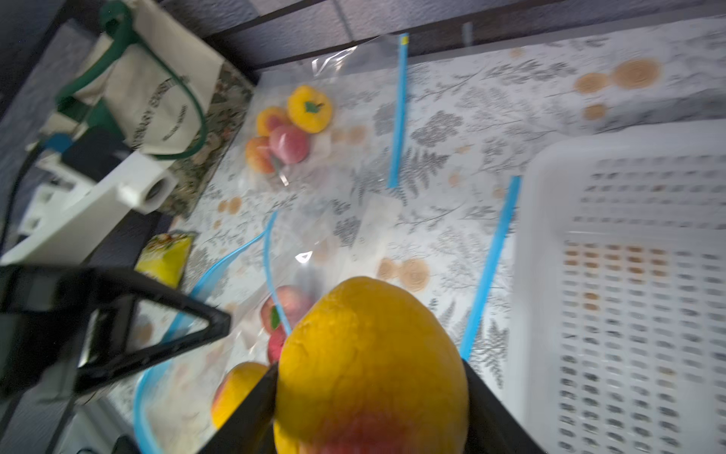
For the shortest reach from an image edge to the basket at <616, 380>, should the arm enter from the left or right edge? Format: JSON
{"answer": "right"}

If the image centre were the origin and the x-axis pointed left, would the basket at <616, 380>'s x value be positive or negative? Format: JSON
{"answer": "negative"}

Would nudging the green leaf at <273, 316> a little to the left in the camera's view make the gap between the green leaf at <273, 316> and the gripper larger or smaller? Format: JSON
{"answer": "larger"}

